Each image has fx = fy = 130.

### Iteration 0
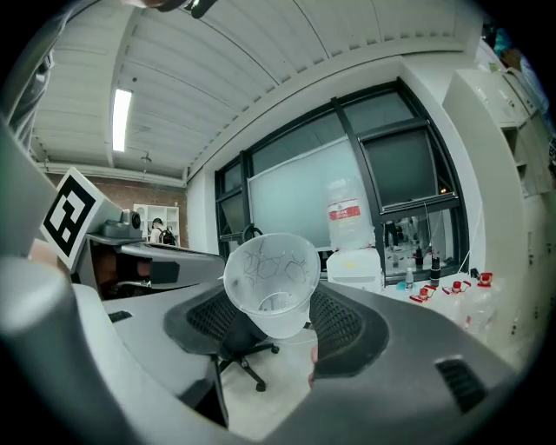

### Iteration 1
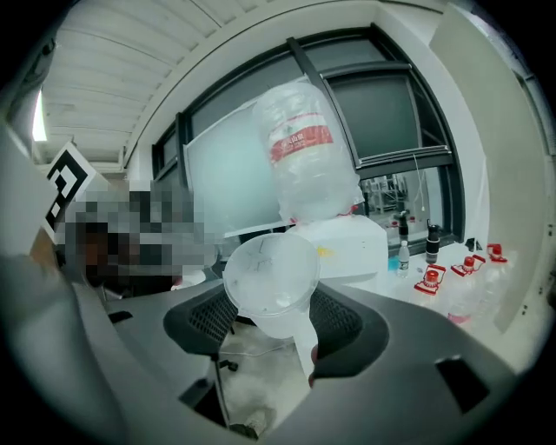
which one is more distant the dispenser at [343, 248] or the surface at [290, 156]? The surface at [290, 156] is the farther one.
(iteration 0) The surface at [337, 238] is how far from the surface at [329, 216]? Just about 0.15 m.
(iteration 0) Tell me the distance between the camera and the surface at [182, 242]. Close to 2.74 m.
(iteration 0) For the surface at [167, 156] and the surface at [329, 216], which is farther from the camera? The surface at [167, 156], it's more distant.
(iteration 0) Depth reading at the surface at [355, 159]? 1.23 m, roughly.
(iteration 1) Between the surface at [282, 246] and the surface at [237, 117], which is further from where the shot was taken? That's the surface at [237, 117].
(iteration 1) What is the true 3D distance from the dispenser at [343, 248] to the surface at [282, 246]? Just about 0.22 m.
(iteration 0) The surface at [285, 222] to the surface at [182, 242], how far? About 2.62 m.
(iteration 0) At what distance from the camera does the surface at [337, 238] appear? Somewhere near 0.76 m.
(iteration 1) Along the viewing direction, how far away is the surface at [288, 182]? Looks like 0.36 m.
